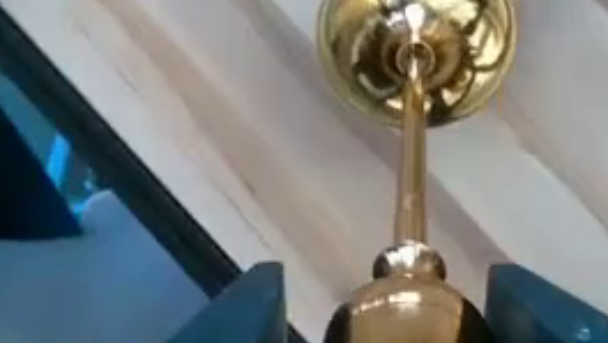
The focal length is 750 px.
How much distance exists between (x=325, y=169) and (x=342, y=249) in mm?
37

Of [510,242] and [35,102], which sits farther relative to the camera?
[35,102]

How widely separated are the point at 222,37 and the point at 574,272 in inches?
6.84

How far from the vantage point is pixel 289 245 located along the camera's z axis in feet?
1.094

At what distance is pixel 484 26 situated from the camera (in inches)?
9.48

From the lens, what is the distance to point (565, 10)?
0.272 meters

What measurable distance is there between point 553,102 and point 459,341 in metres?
0.213

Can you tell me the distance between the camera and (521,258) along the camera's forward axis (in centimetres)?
30.3

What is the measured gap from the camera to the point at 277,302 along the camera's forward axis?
9.2cm

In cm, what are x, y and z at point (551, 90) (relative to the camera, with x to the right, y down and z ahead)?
(9.4, -3.1, 28.2)

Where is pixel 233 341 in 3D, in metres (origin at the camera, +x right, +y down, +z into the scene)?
(-0.007, 0.018, 0.079)

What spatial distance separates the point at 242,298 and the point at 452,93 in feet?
0.530

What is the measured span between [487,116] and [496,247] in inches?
2.16

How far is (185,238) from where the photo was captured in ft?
1.141

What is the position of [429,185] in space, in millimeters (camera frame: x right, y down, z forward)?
(52, 6, 306)

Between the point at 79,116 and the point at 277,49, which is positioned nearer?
the point at 277,49

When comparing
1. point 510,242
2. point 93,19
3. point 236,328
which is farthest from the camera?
point 93,19

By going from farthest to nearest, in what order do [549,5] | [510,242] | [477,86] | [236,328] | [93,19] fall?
1. [93,19]
2. [510,242]
3. [549,5]
4. [477,86]
5. [236,328]

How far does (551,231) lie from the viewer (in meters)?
0.296

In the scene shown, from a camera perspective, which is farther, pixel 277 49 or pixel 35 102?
pixel 35 102

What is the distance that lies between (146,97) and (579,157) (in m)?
0.184

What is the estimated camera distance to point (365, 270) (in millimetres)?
326

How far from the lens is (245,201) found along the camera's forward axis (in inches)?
13.12
